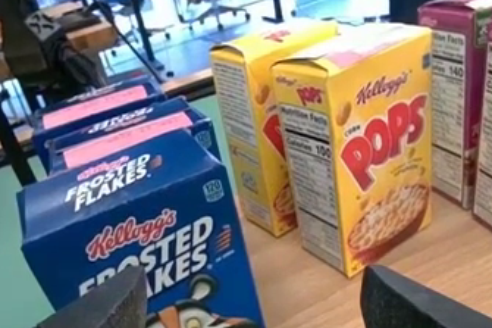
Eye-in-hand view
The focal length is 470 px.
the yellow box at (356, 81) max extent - 4.8 inches.
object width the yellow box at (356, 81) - 3.0 inches.
